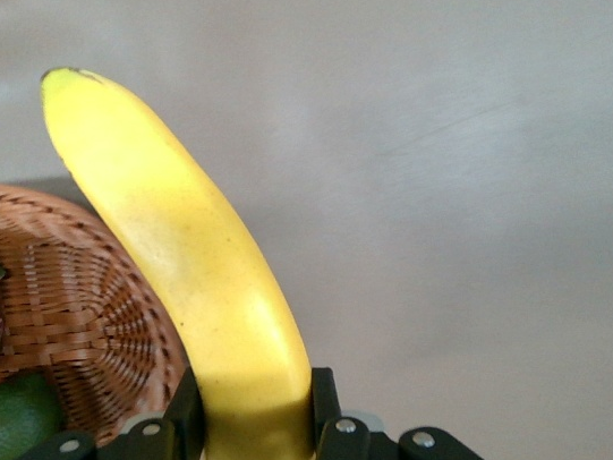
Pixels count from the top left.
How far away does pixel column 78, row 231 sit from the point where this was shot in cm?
27.6 cm

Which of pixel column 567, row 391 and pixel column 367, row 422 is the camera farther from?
Pixel column 567, row 391

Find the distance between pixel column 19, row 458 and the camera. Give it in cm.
10.1 cm

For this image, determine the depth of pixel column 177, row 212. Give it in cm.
12.3 cm

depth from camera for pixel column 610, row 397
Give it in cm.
35.7 cm

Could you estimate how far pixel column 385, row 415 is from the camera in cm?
35.7 cm

